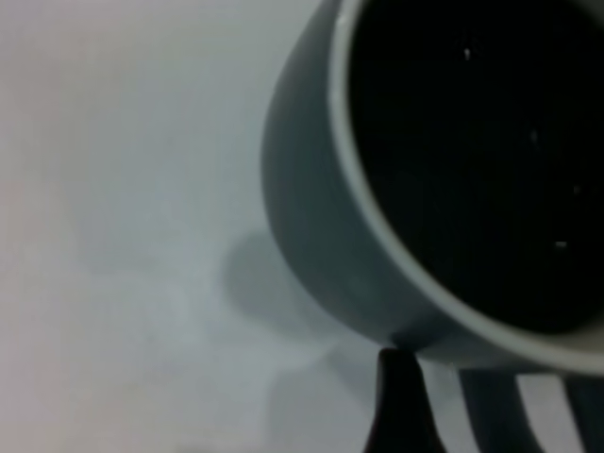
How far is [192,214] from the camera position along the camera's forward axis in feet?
0.609

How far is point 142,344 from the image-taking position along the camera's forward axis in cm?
18.0

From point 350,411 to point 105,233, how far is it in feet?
0.319

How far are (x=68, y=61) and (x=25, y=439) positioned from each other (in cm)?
11.7

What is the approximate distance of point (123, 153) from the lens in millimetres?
184

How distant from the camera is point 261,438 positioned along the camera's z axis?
18.3 centimetres

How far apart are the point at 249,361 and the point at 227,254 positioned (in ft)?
0.116

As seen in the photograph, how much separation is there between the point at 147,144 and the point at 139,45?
0.033 meters

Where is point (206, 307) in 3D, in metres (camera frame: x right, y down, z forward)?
(-0.029, 0.024, 0.184)

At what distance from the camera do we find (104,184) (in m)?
0.183

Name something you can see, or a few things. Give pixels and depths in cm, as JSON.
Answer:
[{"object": "handle", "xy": [486, 406], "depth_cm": 19.2}]

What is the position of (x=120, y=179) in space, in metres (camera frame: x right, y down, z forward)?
(-0.056, -0.016, 0.183)

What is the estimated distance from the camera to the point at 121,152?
0.604 ft

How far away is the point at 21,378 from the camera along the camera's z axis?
6.88 inches

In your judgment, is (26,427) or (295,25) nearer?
(26,427)

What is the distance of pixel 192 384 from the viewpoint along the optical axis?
7.14 inches
